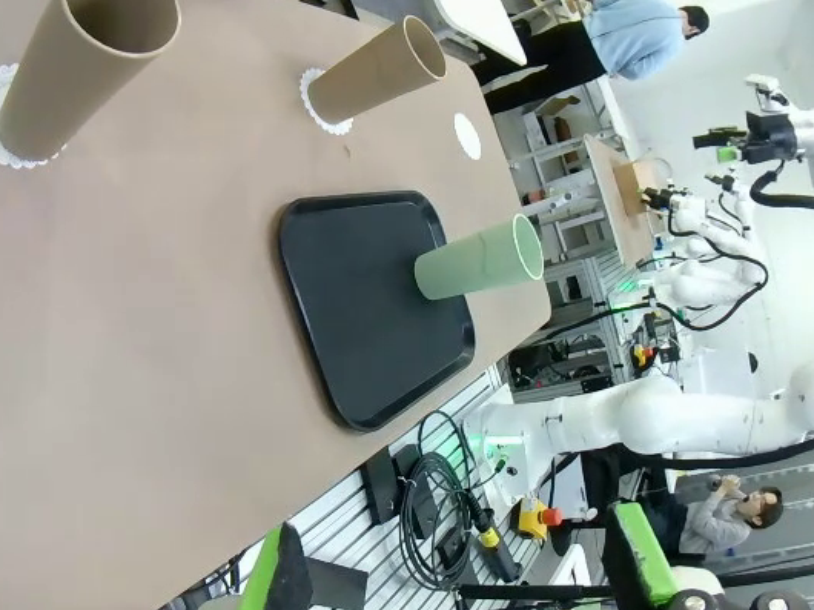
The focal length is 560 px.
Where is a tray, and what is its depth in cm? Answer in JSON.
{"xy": [384, 341], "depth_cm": 66.8}
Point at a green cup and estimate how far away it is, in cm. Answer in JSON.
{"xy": [501, 255], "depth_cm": 67.6}
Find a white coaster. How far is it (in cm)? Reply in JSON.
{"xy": [344, 126], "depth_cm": 68.2}
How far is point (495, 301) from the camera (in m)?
0.953
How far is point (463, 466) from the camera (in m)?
1.046
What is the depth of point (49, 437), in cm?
32.7
